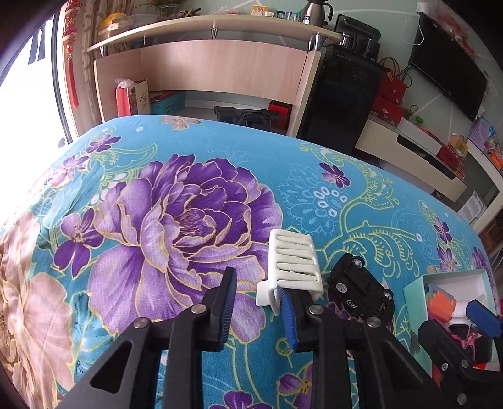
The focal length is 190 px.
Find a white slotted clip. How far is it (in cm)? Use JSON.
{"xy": [292, 267], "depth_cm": 11.1}
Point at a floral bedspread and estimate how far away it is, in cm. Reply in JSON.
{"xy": [135, 223], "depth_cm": 15.5}
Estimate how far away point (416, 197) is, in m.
0.259
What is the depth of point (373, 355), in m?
0.047
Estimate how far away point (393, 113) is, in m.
0.941
